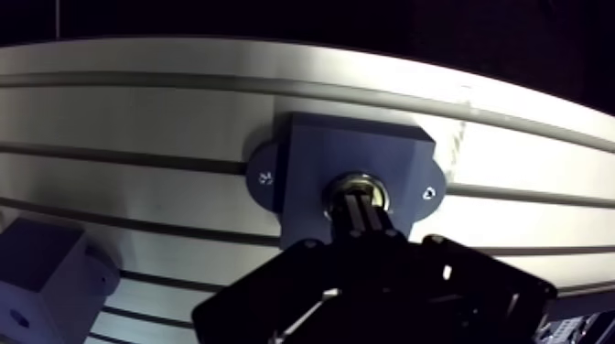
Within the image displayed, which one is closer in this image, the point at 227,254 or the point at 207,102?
the point at 207,102

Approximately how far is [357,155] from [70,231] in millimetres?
212

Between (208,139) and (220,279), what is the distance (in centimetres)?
10.6

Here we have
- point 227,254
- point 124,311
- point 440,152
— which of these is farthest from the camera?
point 124,311

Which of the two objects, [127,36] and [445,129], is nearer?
[127,36]

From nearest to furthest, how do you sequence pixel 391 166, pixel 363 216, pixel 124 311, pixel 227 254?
1. pixel 363 216
2. pixel 391 166
3. pixel 227 254
4. pixel 124 311

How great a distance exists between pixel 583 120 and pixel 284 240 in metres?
0.226

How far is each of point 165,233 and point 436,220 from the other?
18.2 cm

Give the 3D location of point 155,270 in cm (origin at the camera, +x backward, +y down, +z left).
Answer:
(-24.0, 7.0, 10.3)

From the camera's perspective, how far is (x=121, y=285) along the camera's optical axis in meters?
0.250

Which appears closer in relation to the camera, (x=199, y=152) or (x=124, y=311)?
(x=199, y=152)

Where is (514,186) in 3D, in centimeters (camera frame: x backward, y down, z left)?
(-20.8, 0.7, -15.2)

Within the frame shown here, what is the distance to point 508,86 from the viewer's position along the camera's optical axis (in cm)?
17.9

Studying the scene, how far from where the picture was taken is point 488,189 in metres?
0.215

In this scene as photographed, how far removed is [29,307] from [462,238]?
301mm

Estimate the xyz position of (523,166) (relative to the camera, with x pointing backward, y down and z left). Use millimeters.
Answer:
(-202, -6, -156)

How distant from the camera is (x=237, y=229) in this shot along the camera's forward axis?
22.2 centimetres

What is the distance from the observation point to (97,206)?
0.217 metres

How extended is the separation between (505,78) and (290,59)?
0.438ft

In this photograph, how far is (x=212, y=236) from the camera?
0.751ft

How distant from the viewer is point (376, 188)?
177 mm

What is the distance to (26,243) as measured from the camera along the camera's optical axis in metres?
0.199

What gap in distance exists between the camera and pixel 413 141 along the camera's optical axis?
6.75 inches
